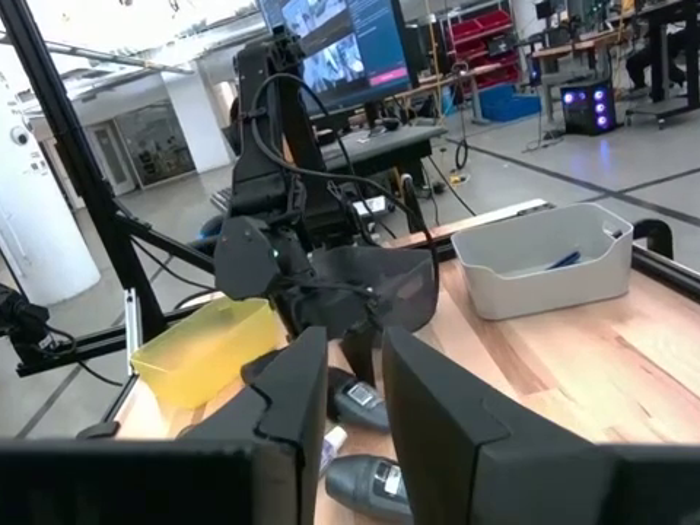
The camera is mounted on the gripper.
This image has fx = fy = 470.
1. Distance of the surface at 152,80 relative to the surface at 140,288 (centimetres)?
500.3 cm
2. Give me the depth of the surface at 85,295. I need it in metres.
4.201 m
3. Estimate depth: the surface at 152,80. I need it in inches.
197.0 in
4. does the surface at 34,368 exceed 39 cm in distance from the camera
yes
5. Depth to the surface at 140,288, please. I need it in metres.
0.799 m
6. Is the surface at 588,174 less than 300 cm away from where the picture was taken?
no
